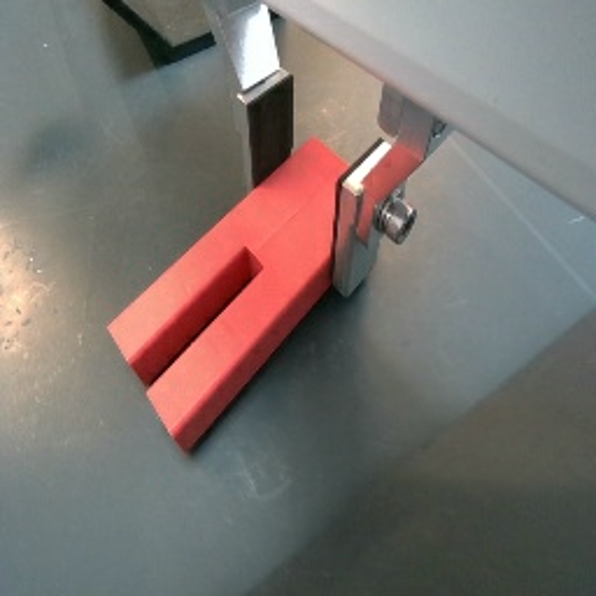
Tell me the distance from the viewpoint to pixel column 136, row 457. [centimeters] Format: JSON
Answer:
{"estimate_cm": 12.1}
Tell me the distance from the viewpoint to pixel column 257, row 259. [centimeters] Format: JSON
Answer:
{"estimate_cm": 14.1}
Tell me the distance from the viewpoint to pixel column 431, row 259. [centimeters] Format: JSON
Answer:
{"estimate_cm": 15.2}
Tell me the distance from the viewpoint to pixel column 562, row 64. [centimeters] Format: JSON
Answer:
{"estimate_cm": 5.4}
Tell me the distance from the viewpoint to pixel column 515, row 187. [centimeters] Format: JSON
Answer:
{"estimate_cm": 16.8}
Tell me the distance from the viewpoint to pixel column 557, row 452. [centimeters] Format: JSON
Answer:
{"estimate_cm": 9.0}
